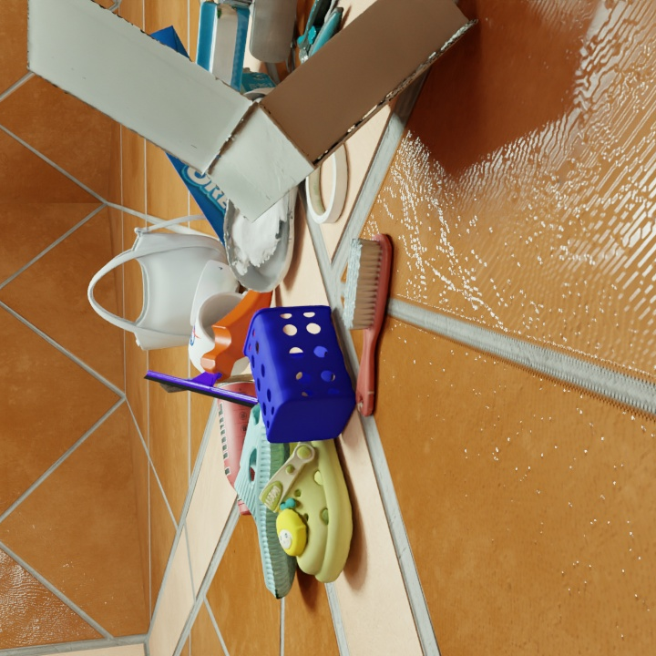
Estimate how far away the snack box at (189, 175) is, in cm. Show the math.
Edges: (167, 26), (223, 244)
Actual size parallel to the image plane ≈ 29.4 cm
Size in the image = sqrt((223 - 167)^2 + (244 - 26)^2) = 225 px
Focal length ≈ 840 px
Depth = focal length * actual size / size in the image = 840 * 29.4 / 225 = 109.8 cm
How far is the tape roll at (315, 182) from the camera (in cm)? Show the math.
Edges: (336, 150), (335, 222)
Actual size parallel to the image plane ≈ 7.3 cm
Size in the image = sqrt((336 - 335)^2 + (222 - 150)^2) = 72 px
Depth = focal length * actual size / size in the image = 840 * 7.3 / 72 = 85.2 cm
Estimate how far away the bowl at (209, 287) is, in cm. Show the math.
Edges: (189, 319), (238, 283)
Actual size parallel to the image plane ≈ 9.1 cm
Size in the image = sqrt((238 - 189)^2 + (319 - 283)^2) = 61 px
Depth = focal length * actual size / size in the image = 840 * 9.1 / 61 = 125.3 cm
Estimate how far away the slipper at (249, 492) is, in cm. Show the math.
Edges: (257, 404), (270, 592)
Actual size parallel to the image plane ≈ 22.0 cm
Size in the image = sqrt((270 - 257)^2 + (592 - 404)^2) = 188 px
Depth = focal length * actual size / size in the image = 840 * 22.0 / 188 = 98.3 cm
